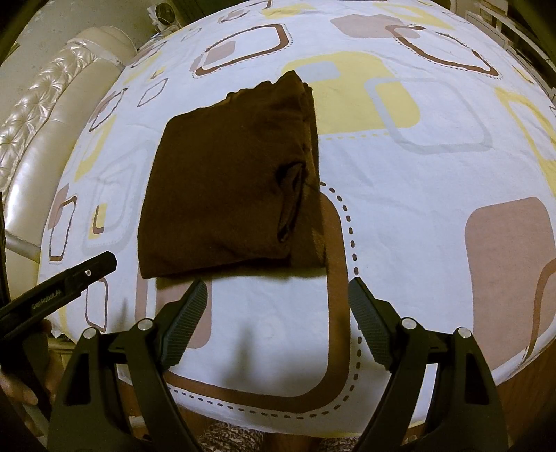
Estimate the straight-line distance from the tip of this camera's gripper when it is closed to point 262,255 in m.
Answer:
0.052

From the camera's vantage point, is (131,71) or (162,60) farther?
(131,71)

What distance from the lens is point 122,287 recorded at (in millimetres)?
251

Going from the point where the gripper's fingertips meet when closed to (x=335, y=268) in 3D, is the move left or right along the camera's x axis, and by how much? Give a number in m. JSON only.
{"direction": "right", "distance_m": 0.049}

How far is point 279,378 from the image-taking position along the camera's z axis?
0.531ft

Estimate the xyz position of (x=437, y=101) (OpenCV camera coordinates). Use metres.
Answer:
(0.220, -0.173, 0.196)

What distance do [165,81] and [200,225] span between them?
55.6cm

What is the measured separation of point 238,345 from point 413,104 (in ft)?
1.155

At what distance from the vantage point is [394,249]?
173 millimetres

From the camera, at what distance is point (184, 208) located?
211 millimetres

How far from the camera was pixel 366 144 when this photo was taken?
215 mm

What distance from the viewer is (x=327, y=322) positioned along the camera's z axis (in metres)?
0.170

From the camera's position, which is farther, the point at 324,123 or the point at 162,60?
the point at 162,60

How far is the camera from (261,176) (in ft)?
0.624

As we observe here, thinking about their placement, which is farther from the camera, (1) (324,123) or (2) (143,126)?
(2) (143,126)

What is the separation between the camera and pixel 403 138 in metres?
0.203

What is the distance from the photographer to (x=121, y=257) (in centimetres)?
26.9

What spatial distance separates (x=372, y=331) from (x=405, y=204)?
0.473 ft

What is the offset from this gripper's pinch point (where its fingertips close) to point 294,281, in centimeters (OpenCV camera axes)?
(1.4, 1.3, 6.0)

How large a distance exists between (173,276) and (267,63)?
0.396 meters

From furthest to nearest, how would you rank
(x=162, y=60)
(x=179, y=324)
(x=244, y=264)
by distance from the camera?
(x=162, y=60) → (x=244, y=264) → (x=179, y=324)

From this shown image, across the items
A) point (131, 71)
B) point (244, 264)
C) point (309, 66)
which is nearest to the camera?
point (244, 264)

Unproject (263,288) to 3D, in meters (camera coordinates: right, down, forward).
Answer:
(-0.014, 0.058, 0.196)

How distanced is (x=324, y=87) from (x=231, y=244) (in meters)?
0.255

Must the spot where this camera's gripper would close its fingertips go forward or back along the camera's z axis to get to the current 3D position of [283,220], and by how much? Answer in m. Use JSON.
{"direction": "forward", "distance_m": 0.045}

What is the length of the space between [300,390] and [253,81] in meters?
0.436

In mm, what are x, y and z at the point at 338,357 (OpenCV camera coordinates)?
(52, 112, 156)
